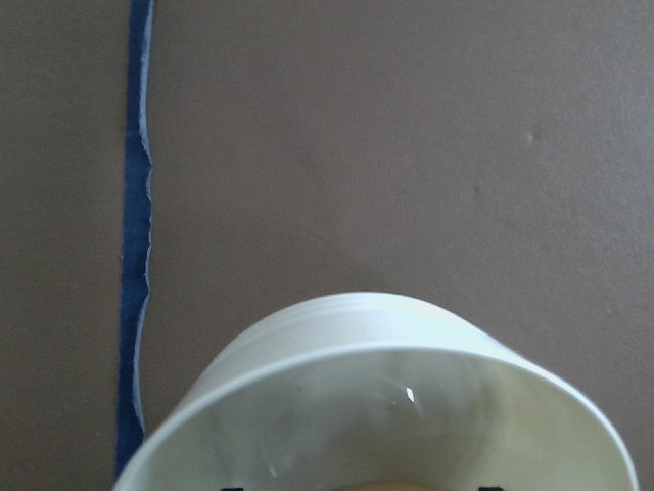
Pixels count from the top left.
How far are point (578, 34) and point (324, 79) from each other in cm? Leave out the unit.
9.7
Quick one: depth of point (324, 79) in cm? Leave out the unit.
17.2
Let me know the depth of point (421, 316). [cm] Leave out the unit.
16.7
